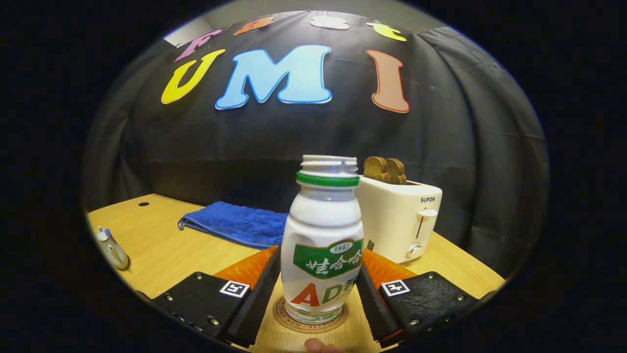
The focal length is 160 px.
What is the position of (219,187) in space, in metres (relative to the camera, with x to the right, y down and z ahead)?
(-0.307, 0.026, 0.437)

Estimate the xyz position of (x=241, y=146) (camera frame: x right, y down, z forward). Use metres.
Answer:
(-0.209, -0.109, 0.406)

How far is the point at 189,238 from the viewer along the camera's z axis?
24.6 centimetres

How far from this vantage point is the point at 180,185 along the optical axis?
1.456 feet

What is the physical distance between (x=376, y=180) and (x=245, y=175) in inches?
13.80

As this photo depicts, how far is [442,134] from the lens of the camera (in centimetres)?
39.2

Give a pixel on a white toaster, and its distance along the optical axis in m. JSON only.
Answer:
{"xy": [399, 220], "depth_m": 0.199}

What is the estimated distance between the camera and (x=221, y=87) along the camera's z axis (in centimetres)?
36.2

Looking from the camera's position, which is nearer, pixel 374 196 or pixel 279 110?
pixel 374 196

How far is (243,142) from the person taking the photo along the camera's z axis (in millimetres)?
403

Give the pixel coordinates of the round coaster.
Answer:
(309, 327)

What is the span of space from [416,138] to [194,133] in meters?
0.733

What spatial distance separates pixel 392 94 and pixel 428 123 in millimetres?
167

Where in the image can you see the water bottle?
(324, 245)

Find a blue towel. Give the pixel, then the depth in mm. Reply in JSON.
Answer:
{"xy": [235, 223], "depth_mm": 328}

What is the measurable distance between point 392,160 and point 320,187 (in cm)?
25.5

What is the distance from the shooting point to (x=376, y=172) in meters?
0.289

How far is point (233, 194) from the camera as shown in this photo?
44.2 centimetres

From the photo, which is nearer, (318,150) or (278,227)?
(278,227)

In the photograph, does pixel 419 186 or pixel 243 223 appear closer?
pixel 419 186

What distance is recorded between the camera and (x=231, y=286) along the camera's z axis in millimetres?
61

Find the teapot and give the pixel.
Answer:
(111,249)
